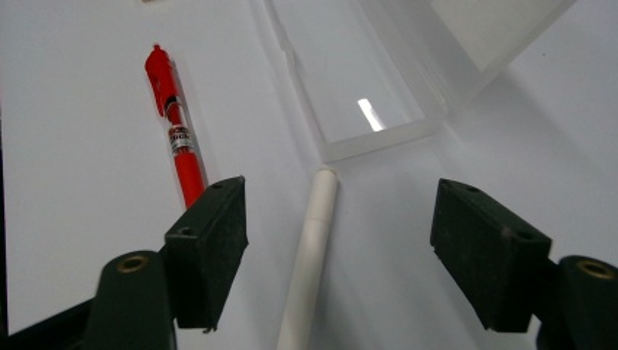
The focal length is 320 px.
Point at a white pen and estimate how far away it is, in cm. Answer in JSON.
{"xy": [309, 255], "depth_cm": 14.8}
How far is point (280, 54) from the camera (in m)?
0.214
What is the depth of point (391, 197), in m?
0.165
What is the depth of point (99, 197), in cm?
17.1
